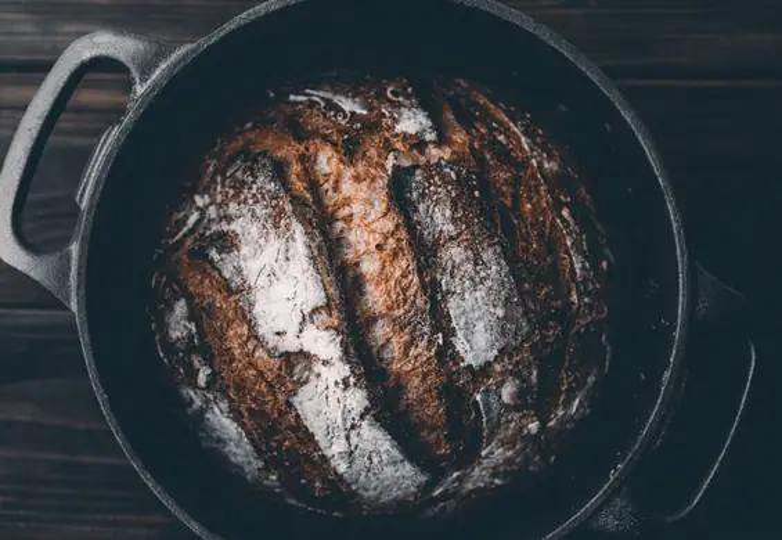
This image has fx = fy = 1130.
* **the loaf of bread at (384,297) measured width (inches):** 6.9
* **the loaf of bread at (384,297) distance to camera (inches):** 17.1
